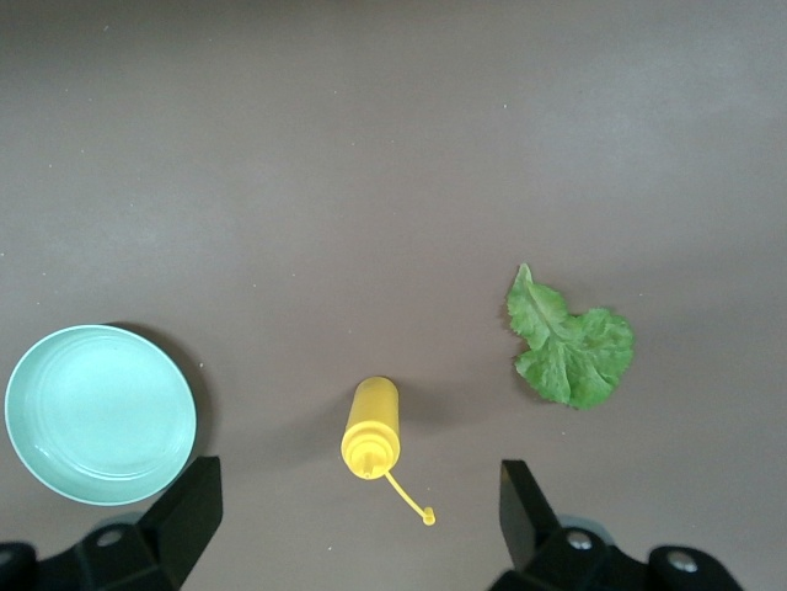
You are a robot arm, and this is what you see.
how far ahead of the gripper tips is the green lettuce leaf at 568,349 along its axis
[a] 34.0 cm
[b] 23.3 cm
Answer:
a
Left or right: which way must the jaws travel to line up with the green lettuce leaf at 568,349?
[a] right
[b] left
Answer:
a
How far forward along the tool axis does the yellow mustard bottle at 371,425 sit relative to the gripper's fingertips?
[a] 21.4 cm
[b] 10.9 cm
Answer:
a
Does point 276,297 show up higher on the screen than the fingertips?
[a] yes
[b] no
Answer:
a
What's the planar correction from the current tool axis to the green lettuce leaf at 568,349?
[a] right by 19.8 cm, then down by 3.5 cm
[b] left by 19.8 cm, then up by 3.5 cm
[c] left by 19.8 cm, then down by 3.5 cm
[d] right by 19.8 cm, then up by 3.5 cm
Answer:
a
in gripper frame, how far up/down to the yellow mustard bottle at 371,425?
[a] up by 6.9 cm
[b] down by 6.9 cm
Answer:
b
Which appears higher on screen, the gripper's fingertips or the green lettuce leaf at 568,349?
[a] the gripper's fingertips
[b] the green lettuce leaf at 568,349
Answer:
b
